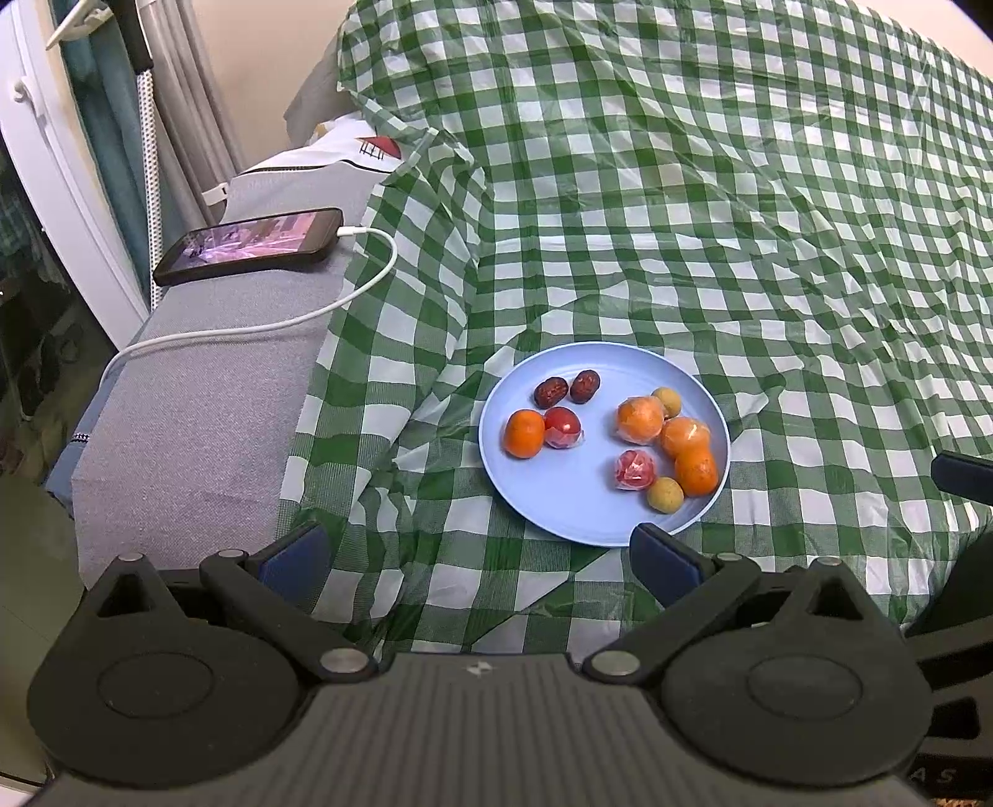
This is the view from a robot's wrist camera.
Tap the red tomato at pixel 563,429 on its side farthest from the phone at pixel 295,239. Does it scoot left or right as the camera sees it? Format: JSON
Answer:
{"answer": "left"}
If the arm picks up the phone at pixel 295,239 and sets it down on the orange at pixel 525,427, is its sideways motion in the image leftward? Format: JSON
Answer:
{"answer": "no"}
Would a person facing the camera need to reach to their right to get the cloth at pixel 753,192? Format: JSON
Answer:
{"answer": "no"}
Compared with the phone at pixel 295,239, does the red tomato at pixel 563,429 have more room between it and the photo's bottom edge? Format: JSON
Answer:
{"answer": "no"}
